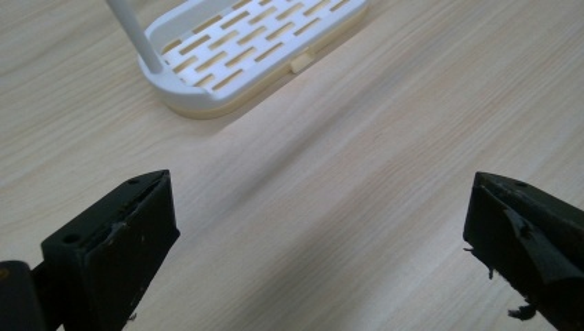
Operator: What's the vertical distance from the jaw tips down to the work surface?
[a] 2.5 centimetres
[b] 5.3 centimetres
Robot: b
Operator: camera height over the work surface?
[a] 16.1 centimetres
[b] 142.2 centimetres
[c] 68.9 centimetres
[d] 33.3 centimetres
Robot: a
